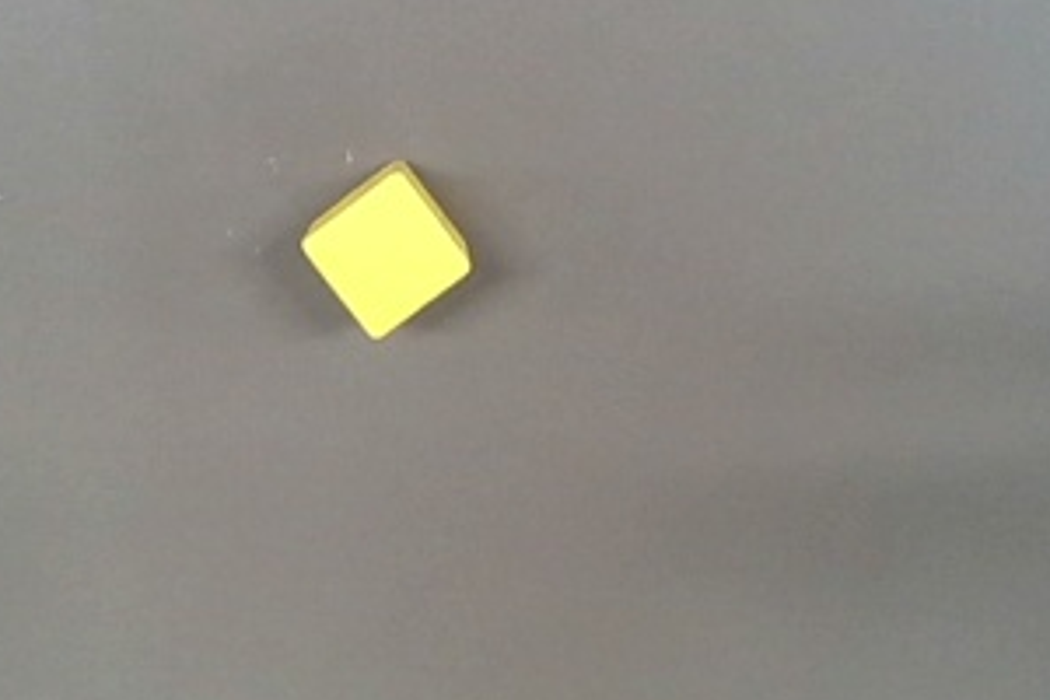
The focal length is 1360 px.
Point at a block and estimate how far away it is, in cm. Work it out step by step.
Position in the image: (383, 246)
Edges: (348, 197), (426, 304)
Apparent span = √((426 - 348)² + (304 - 197)²) = 132 px
Actual span ≈ 5.2 cm
Distance = focal length · actual span / apparent span = 1360 · 5.2 / 132 = 53.6 cm
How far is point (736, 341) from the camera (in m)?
0.58
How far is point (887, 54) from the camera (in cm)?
56.1
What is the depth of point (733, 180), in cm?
57.2
